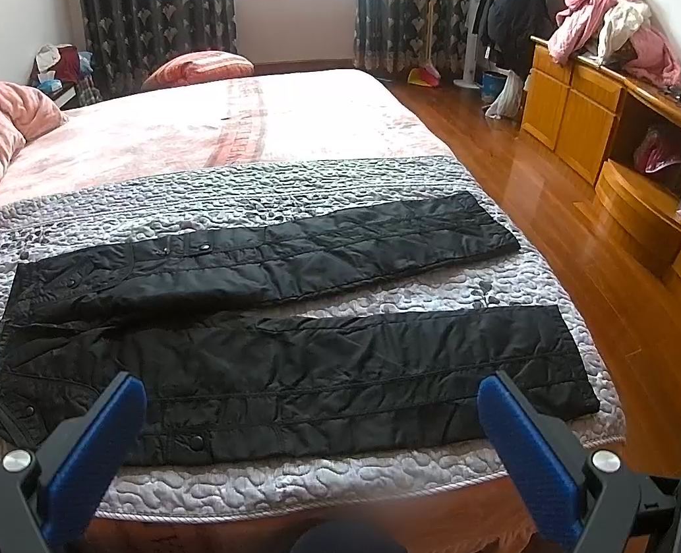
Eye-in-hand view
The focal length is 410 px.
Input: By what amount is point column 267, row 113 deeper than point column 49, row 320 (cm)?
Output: 70
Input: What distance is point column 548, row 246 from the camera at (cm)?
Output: 153
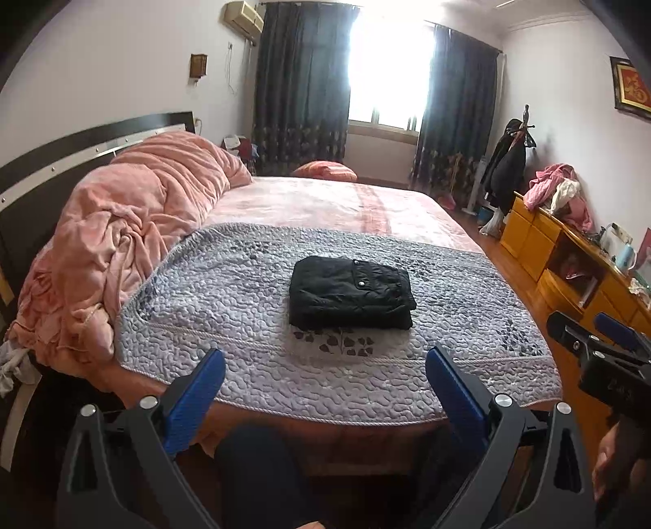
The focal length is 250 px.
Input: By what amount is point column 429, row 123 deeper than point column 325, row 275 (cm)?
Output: 211
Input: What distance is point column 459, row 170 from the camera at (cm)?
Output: 312
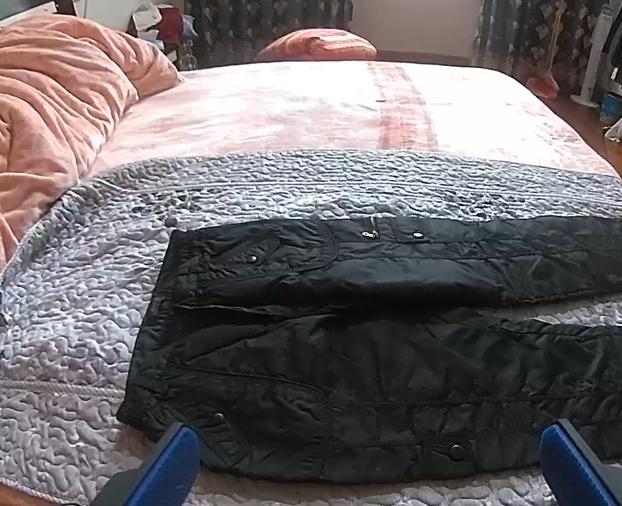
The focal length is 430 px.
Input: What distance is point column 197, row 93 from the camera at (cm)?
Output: 138
